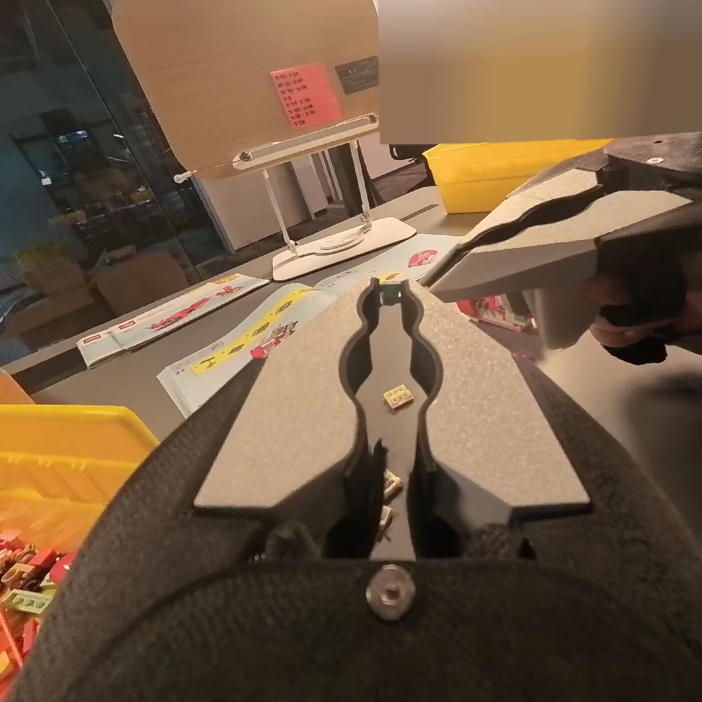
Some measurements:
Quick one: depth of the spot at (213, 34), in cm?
Approximately 50.1 cm.

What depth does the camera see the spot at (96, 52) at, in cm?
337.5 cm.

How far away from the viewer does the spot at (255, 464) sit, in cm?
About 7.5 cm.

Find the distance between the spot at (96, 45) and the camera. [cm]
It's roughly 335.5 cm from the lens.

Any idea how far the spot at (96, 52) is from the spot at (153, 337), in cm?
roughly 420.3 cm

